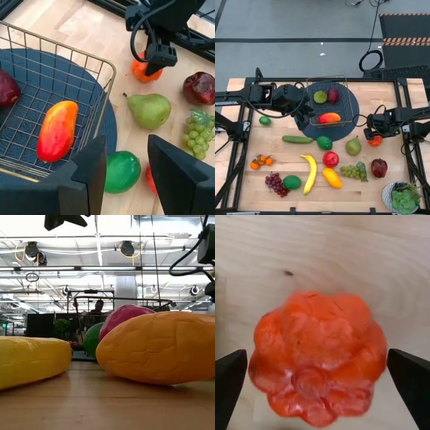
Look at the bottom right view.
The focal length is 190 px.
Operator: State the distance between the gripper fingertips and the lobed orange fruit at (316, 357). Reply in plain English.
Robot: Estimated at 20 mm.
